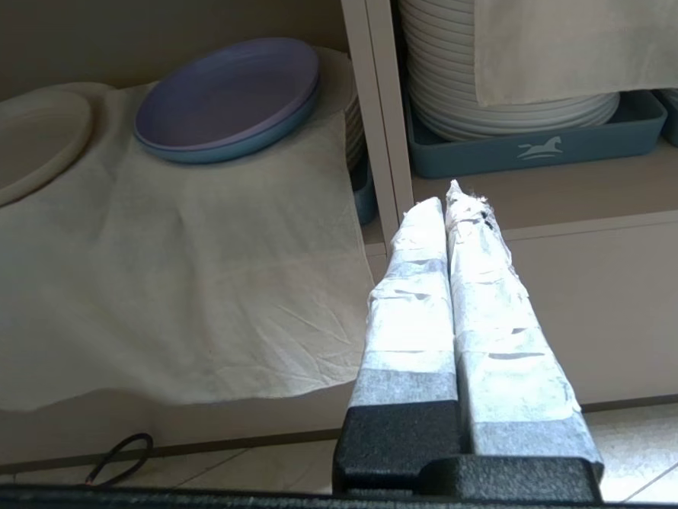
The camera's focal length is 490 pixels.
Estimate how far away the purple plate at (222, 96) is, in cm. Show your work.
Real span ≈ 19.0 cm
Edge pixels: (135, 126), (318, 65)
Apparent span = √((318 − 135)² + (126 − 65)²) = 193 px
Depth = focal length × real span / apparent span = 490 × 19.0 / 193 = 48.2 cm
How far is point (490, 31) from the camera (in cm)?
40.6
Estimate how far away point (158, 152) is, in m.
0.45
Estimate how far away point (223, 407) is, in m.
0.63
